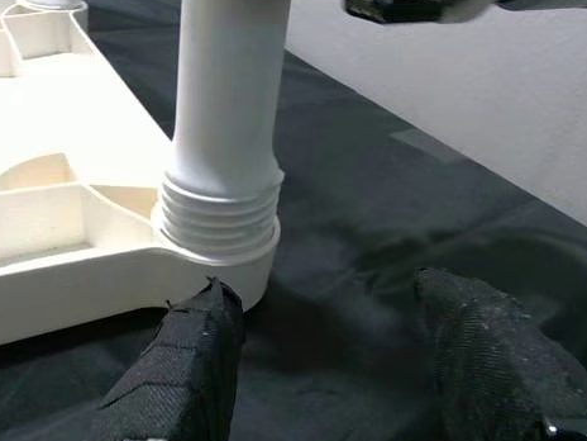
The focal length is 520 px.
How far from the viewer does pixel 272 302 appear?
250mm

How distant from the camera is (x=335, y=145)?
1.431 feet

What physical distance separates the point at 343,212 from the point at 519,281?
0.392 ft

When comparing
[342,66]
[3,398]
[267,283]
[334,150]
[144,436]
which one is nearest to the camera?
[144,436]

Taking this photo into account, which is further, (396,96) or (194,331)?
(396,96)

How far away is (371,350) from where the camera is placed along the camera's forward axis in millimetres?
236

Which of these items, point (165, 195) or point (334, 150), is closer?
point (165, 195)

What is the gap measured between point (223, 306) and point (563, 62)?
416 mm

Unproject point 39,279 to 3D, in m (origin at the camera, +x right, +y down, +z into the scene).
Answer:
(-0.093, 0.022, 0.189)

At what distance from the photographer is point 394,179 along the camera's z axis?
15.83 inches

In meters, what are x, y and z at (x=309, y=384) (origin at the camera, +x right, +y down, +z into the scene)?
(0.007, 0.069, 0.213)

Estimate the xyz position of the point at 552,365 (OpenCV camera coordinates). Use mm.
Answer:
(35, 19, 68)

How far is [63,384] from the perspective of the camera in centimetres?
19.1

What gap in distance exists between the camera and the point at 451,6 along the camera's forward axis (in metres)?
0.173

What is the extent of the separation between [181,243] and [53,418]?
80 mm

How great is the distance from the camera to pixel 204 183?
8.02 inches

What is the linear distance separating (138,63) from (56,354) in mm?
334

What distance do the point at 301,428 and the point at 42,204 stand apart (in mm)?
144

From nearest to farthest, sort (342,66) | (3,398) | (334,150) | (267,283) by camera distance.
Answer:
(3,398), (267,283), (334,150), (342,66)

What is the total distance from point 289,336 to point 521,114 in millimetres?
322

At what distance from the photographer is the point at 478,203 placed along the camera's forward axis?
39.9cm

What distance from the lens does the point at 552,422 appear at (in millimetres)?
60
